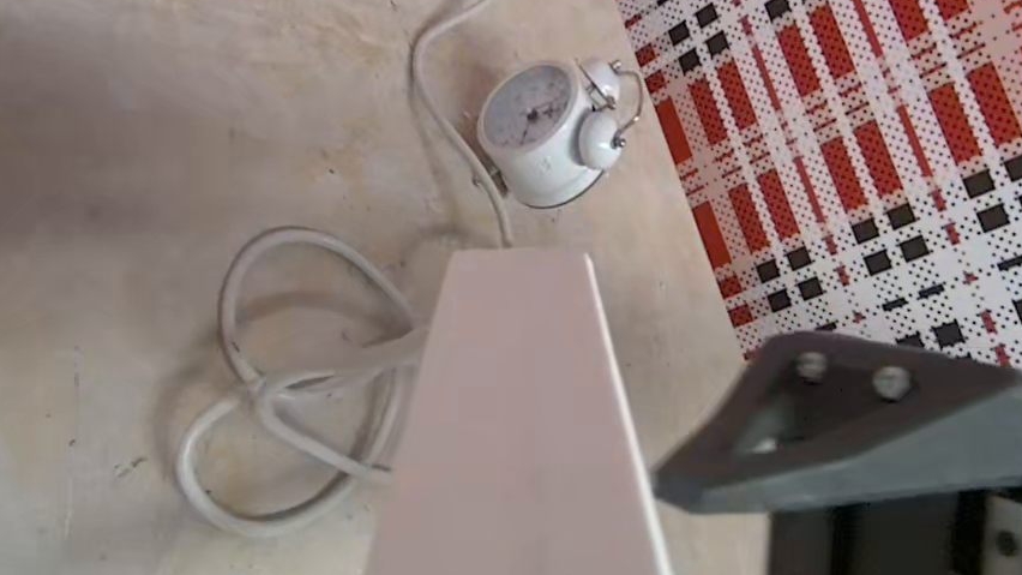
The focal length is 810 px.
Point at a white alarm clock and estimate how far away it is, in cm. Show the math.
Pixel: (548, 117)
Opposite edges: (531, 66), (600, 176)
Span in the image = sqrt((600 - 531)**2 + (176 - 66)**2) = 130 px
Physical span ~ 8.4 cm
Distance = focal length * physical span / span in the image = 810 * 8.4 / 130 = 52.3 cm
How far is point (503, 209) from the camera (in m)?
0.552
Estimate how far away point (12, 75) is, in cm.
32.7
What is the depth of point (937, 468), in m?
0.167
